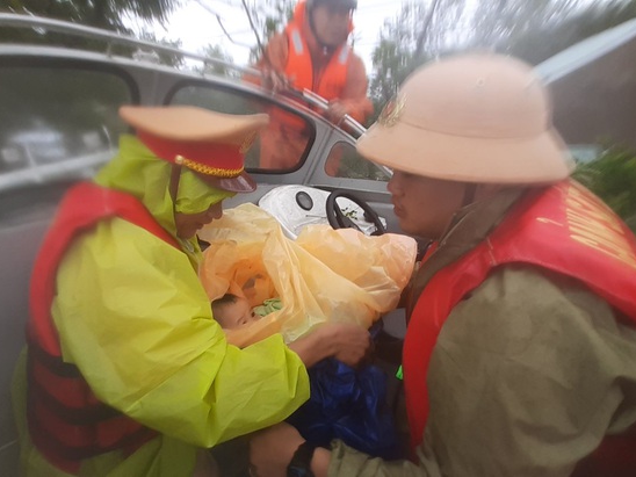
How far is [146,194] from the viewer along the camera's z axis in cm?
90

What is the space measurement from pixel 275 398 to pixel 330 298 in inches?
13.5

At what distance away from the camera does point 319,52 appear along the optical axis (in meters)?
1.04

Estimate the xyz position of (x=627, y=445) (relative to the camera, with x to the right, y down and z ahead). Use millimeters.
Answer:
(551, 369, 1037)

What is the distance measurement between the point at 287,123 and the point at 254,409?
66 cm

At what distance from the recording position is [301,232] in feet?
5.22

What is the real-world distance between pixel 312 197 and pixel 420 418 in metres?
0.98

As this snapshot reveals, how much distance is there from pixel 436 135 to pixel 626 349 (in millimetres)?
427

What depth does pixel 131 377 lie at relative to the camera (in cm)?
84

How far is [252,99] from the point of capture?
1.05 metres

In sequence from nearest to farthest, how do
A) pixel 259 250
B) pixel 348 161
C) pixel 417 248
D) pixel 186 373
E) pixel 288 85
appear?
pixel 186 373
pixel 288 85
pixel 259 250
pixel 417 248
pixel 348 161

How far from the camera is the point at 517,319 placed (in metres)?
0.82

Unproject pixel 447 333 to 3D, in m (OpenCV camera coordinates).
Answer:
(0.20, 0.15, 0.90)

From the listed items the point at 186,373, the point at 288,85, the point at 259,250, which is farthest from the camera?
the point at 259,250

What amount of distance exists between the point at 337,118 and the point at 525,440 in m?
0.85

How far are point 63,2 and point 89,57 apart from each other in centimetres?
8

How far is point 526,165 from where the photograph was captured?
893 mm

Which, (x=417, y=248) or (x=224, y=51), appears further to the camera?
(x=417, y=248)

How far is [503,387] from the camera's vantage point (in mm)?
825

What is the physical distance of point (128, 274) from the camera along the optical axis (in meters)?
0.84

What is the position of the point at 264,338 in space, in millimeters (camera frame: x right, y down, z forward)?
(-108, 199, 1118)

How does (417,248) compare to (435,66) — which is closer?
(435,66)

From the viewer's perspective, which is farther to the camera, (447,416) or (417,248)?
(417,248)
